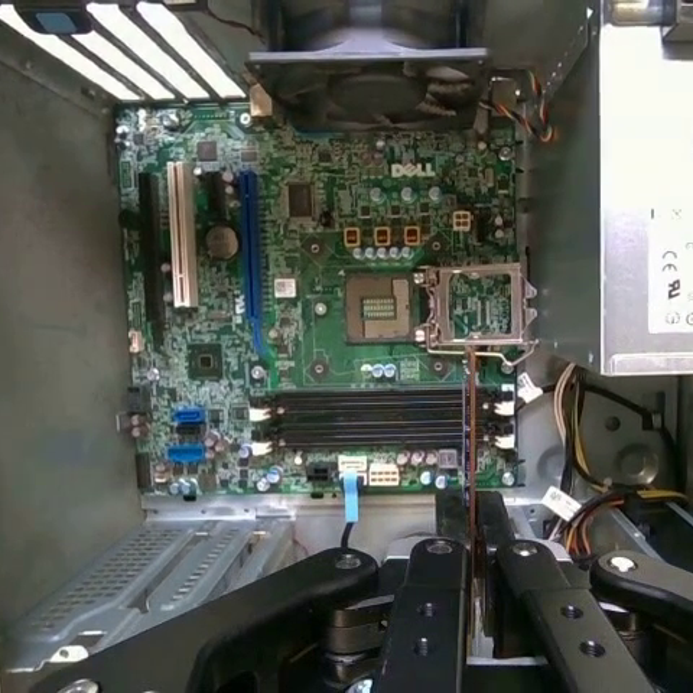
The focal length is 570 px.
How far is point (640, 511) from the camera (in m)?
0.303
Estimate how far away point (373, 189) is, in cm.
34.0
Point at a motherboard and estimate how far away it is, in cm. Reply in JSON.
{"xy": [316, 277], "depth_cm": 35.3}
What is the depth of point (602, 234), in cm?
21.3
